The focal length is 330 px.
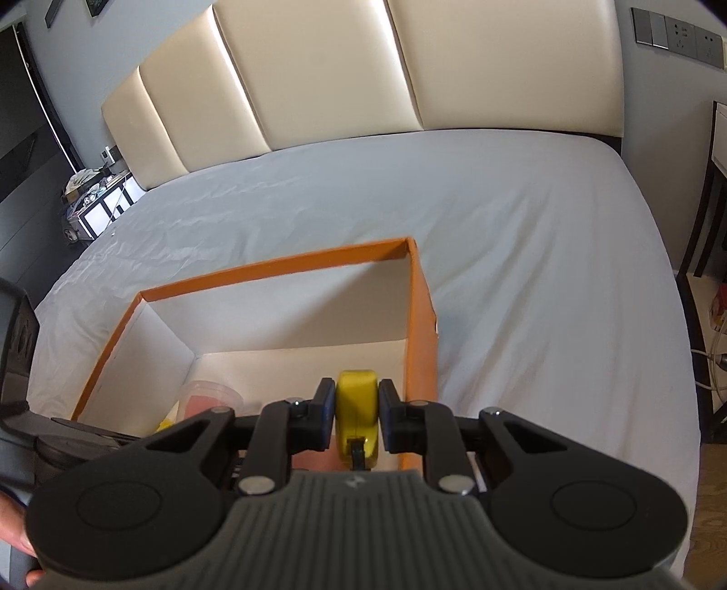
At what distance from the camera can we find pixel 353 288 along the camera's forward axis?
0.901ft

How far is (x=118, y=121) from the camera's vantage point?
106.4 cm

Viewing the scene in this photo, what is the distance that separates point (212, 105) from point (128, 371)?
36.89 inches

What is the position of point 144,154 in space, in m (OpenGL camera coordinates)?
(-0.941, 0.661, -1.177)

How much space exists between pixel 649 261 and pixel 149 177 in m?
1.736

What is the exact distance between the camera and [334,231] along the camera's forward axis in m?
0.505

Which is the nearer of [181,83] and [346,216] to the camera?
[346,216]

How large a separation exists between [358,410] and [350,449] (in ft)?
0.053

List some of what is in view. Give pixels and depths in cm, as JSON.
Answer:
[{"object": "yellow tape measure", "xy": [357, 400], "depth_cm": 13.0}, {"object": "bed", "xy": [522, 253], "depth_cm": 35.5}]

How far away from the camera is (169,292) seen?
1.019 feet

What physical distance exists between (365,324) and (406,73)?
24.68 inches

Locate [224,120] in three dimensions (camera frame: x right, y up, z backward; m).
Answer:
(-0.423, 0.585, -0.906)

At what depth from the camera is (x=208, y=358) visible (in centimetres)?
38.5

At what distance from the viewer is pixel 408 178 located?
56.1cm

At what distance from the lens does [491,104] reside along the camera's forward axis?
590mm

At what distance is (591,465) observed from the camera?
2.09 inches

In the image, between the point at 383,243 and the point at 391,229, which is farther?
the point at 391,229

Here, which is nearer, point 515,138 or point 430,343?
point 430,343
